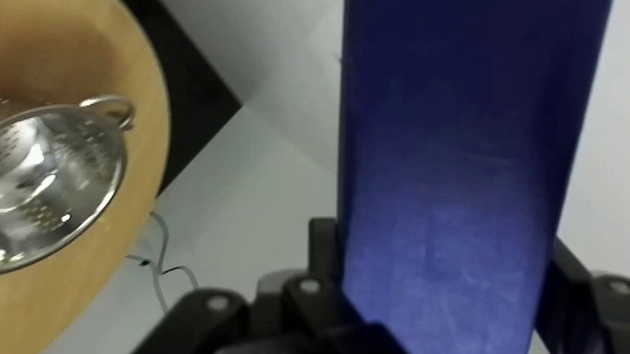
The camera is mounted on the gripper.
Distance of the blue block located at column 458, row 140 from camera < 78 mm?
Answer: nope
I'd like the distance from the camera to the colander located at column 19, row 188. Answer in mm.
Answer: 742 mm
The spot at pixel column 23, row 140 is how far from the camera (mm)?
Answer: 717 mm
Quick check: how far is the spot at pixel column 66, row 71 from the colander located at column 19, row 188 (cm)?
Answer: 16.2 cm
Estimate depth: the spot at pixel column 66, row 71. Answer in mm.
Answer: 780 mm
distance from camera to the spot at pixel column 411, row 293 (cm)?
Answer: 14.6 cm
